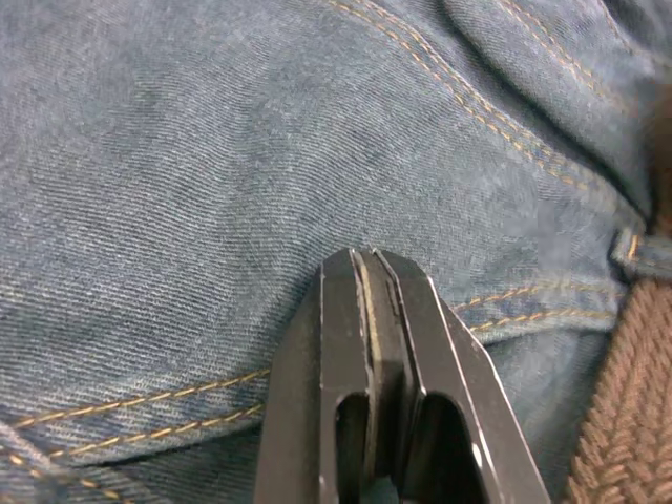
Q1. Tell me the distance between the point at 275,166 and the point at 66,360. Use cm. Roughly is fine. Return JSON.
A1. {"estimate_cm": 6}

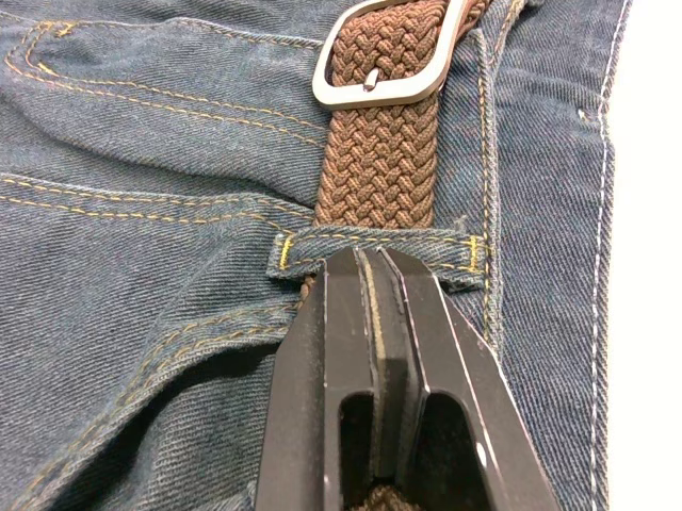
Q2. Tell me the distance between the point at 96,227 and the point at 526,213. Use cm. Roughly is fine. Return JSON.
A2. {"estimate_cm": 11}

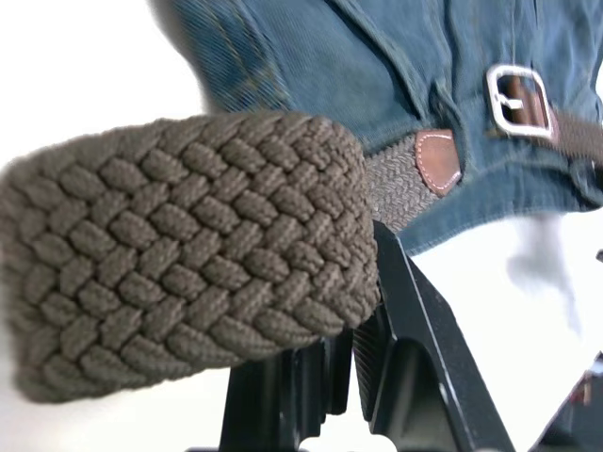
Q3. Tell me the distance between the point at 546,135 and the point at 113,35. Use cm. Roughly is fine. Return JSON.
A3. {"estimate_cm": 22}

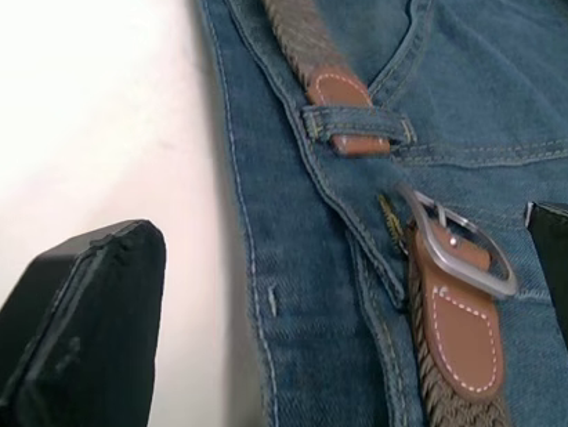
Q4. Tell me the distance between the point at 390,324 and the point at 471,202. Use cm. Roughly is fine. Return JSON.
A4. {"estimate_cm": 9}

